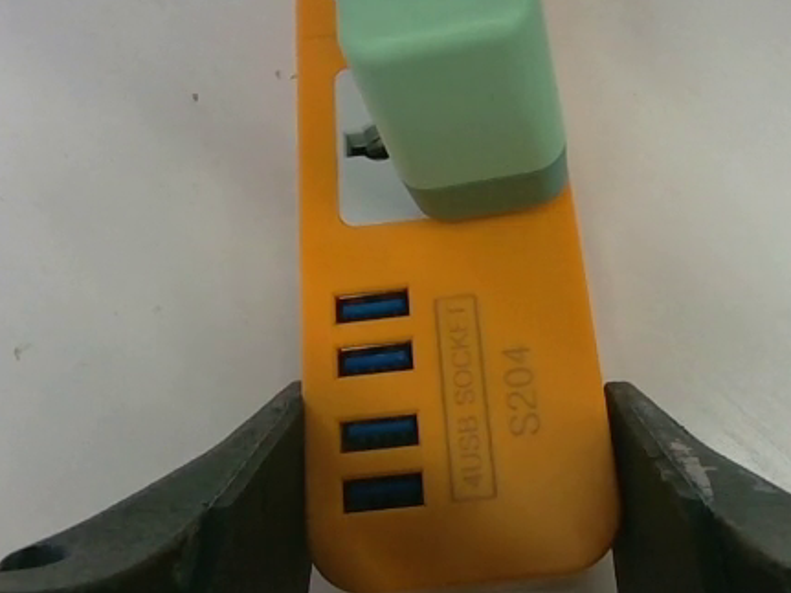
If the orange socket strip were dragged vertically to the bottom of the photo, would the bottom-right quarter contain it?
Yes.
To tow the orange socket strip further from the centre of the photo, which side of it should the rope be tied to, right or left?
Right.
